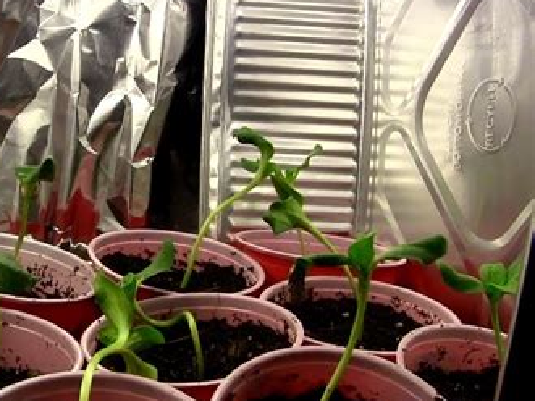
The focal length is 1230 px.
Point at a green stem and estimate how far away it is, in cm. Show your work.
Location: (214, 215)
Endpoints: (180, 287), (262, 164)
Size in the image = √((262 − 180)² + (287 − 164)²) = 148 px
Real size ≈ 6.5 cm
Depth = focal length × real size / size in the image = 1230 × 6.5 / 148 = 54.0 cm
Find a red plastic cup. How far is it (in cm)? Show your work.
Location: (207, 312)
Endpoints: (81, 338), (296, 317)
Size in the image = √((296 − 81)² + (338 − 317)²) = 216 px
Real size ≈ 9.7 cm
Depth = focal length × real size / size in the image = 1230 × 9.7 / 216 = 55.2 cm
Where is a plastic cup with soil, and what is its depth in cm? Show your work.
Location: (217, 338)
Endpoints: (86, 356), (299, 325)
Size in the image = √((299 − 86)² + (356 − 325)²) = 215 px
Real size ≈ 9.4 cm
Depth = focal length × real size / size in the image = 1230 × 9.4 / 215 = 53.8 cm
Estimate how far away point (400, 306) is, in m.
0.57
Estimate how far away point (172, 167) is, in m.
0.66
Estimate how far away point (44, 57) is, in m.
0.64
